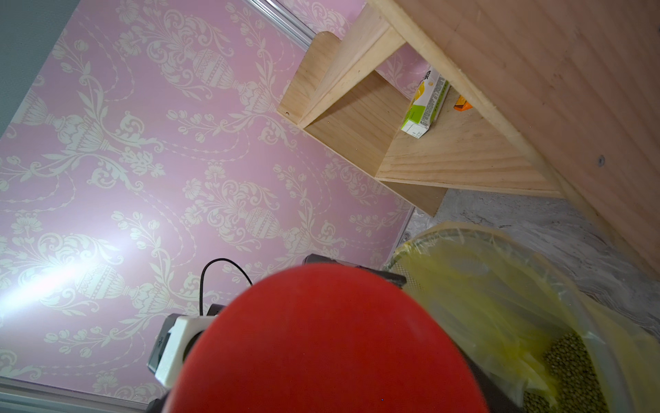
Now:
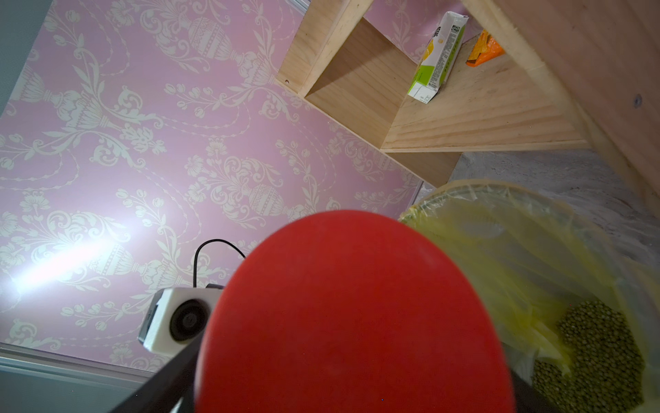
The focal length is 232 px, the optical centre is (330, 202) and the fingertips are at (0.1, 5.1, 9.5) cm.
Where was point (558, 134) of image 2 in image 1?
[536, 183]
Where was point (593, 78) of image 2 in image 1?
[562, 143]
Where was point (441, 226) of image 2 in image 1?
[433, 263]
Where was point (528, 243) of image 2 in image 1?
[513, 284]
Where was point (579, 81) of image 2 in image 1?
[550, 146]
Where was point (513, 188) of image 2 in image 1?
[497, 237]
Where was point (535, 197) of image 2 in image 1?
[516, 247]
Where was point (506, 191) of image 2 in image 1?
[491, 239]
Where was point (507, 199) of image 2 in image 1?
[492, 246]
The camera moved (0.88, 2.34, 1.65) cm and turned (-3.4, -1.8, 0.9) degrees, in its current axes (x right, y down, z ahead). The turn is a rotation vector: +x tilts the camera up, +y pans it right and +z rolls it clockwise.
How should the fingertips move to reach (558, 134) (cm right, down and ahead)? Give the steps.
In image 1: (536, 183)
Lens distortion: small, but non-square pixels can throw off triangulation
Depth ≈ 21.5 cm
Right of the camera ≈ 21.2 cm
Down from the camera ≈ -5.9 cm
Offset = (right, down, depth) - fingertips = (21.2, -5.9, 21.5) - (0.1, 5.1, 9.5) = (21.1, -11.0, 12.0) cm
If I closed now, would that point be between the fingertips? no
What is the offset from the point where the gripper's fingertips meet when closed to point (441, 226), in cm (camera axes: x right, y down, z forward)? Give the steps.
In image 1: (433, 263)
Lens distortion: small, but non-square pixels can throw off triangulation
Depth ≈ 25.8 cm
Right of the camera ≈ 12.4 cm
Down from the camera ≈ 2.5 cm
Offset = (right, down, depth) - fingertips = (12.4, 2.5, 25.8) - (0.1, 5.1, 9.5) = (12.3, -2.6, 16.3) cm
If I closed now, would that point be between the fingertips? no
